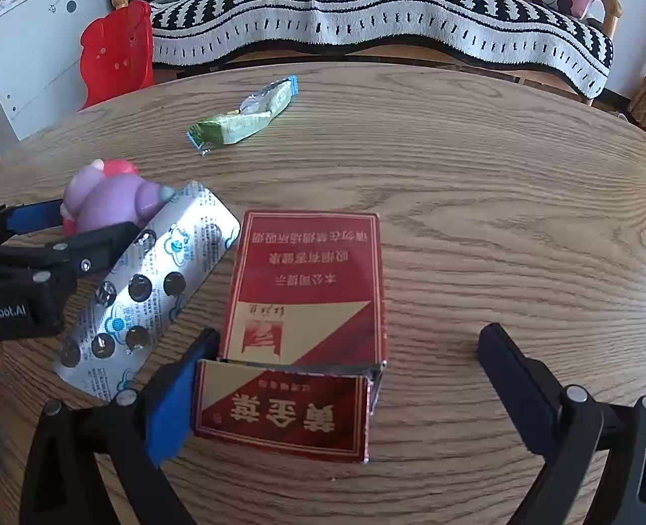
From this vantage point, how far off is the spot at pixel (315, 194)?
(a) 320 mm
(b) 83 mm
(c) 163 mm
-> (c)
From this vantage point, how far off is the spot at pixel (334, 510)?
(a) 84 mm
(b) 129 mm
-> (a)
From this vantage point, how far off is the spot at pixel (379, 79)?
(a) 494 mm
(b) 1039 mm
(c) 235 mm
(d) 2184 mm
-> (c)
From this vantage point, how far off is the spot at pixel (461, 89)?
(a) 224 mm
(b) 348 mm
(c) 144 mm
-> (a)
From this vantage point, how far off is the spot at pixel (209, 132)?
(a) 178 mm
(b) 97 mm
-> (a)
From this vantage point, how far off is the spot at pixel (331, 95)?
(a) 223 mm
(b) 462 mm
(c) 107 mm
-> (a)
